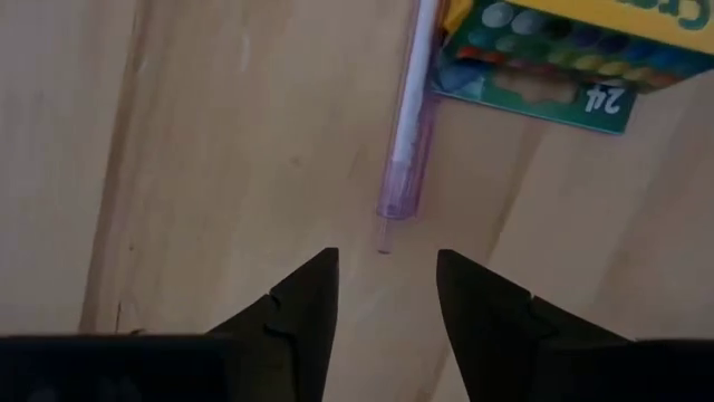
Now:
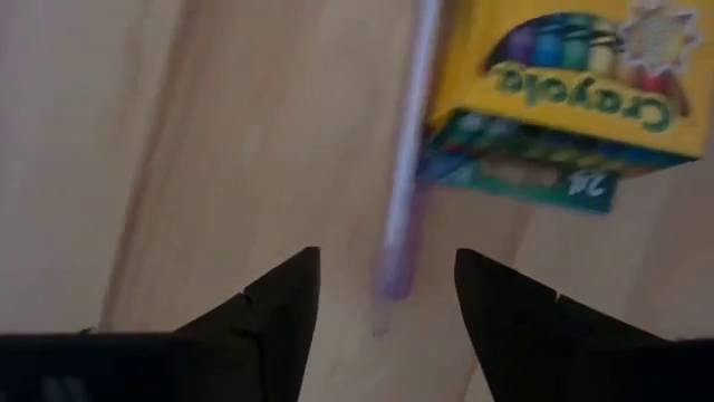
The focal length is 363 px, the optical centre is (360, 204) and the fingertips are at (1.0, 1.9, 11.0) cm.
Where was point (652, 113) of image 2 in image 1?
[690, 9]
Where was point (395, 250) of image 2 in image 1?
[404, 167]
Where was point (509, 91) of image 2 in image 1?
out of view
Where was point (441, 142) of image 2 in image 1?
[455, 48]
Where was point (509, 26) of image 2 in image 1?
out of view
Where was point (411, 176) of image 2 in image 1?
[421, 88]
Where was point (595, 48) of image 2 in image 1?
out of view
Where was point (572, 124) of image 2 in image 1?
[605, 18]
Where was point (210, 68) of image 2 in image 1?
out of view
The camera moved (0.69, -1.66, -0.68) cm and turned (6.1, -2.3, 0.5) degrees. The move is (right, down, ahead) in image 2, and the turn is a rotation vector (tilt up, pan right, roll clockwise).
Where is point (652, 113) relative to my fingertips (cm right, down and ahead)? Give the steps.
Match in image 1: (690, 9)
Lens distortion: small
Without the rotation = (690, 9) rotated by (-6.1, 2.3, -0.5) degrees = (698, 47)
Shift in y = 47 − 113 = -66 px
Pixels from centre = 47 − 204 = -157 px
Depth = (focal length × move down − pixels from centre × move ahead) ÷ shift = (363 × (-1.66) − (-157) × (-0.68)) ÷ (-66) = (-602.58 − 106.76) ÷ (-66) = -709.34 ÷ (-66) = 10.7 cm
Right of the camera = (x − centre x) × depth ÷ focal length = (652 − 360) × 10.7 ÷ 363 = 8.6 cm
Down from the camera = (y − centre y) × depth ÷ focal length = (113 − 204) × 10.7 ÷ 363 = -2.7 cm
Offset = (right, down, depth) − fingertips = (8.6, -2.7, 10.7) − (1.0, 1.9, 11.0) = (7.6, -4.6, -0.3) cm
Between the fingers? no
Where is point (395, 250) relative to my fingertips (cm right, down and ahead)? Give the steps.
Match in image 1: (404, 167)
Lens distortion: small
Without the rotation = (404, 167) rotated by (-6.1, 2.3, -0.5) degrees = (418, 205)
Shift in y = 205 − 250 = -45 px
Pixels from centre = 205 − 204 = 1 px
Depth = (focal length × move down − pixels from centre × move ahead) ÷ shift = (363 × (-1.66) − 1 × (-0.68)) ÷ (-45) = (-602.58 − (-0.68)) ÷ (-45) = -601.9 ÷ (-45) = 13.4 cm
Right of the camera = (x − centre x) × depth ÷ focal length = (395 − 360) × 13.4 ÷ 363 = 1.3 cm
Down from the camera = (y − centre y) × depth ÷ focal length = (250 − 204) × 13.4 ÷ 363 = 1.7 cm
Offset = (right, down, depth) − fingertips = (1.3, 1.7, 13.4) − (1.0, 1.9, 11.0) = (0.3, -0.2, 2.4) cm
Between the fingers? no
